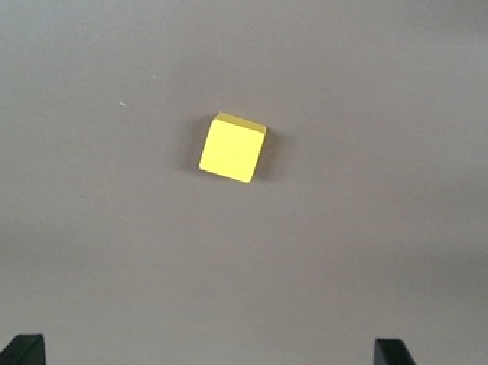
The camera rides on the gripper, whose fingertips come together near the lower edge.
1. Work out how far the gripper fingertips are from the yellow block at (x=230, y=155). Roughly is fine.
roughly 35 cm
